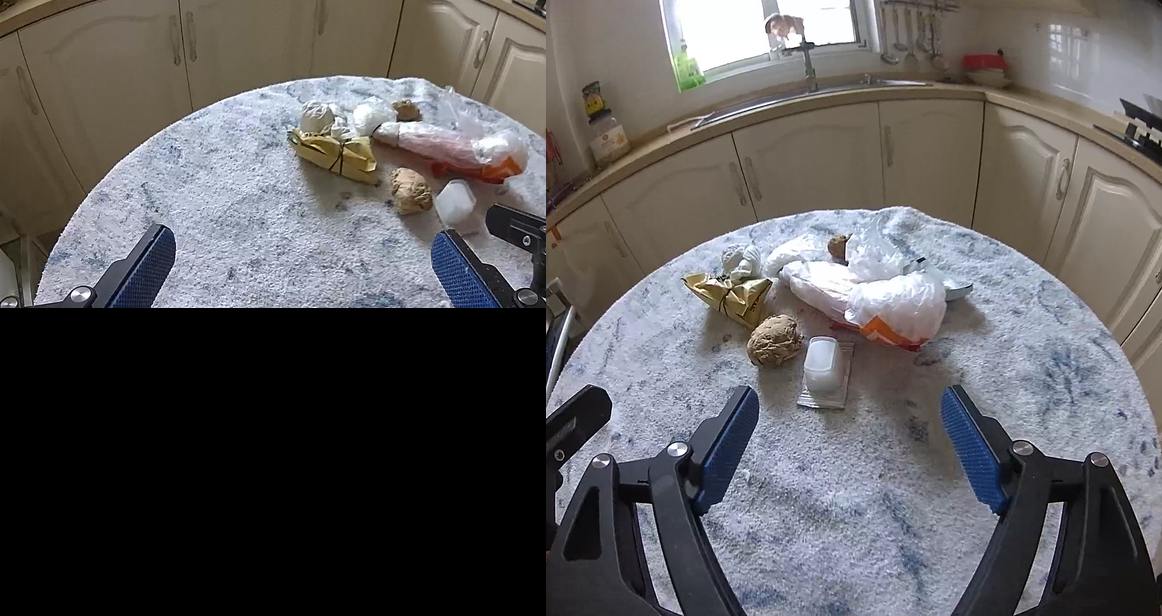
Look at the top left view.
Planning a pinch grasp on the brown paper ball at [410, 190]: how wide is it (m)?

0.030

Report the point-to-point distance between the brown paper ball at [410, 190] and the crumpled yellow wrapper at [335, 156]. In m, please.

0.063

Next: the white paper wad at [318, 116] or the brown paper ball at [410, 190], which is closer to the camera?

brown paper ball

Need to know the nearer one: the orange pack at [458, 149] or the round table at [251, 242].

round table

